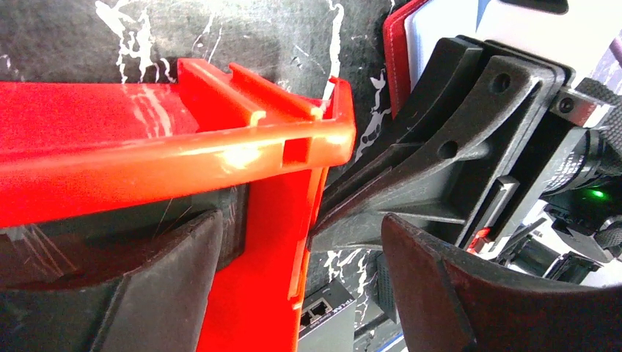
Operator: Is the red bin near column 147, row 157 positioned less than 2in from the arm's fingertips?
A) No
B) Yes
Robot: A
